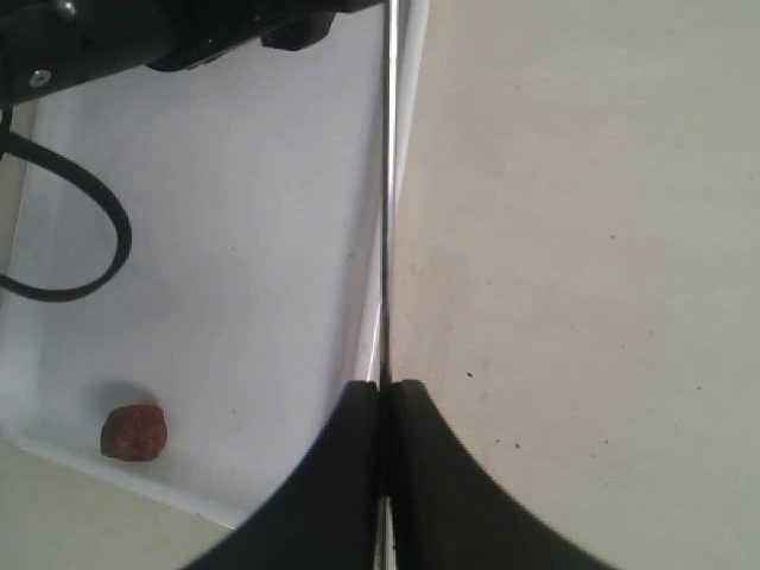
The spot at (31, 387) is 0.00 m above the work surface.
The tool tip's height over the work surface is 0.09 m.
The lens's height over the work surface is 0.20 m.
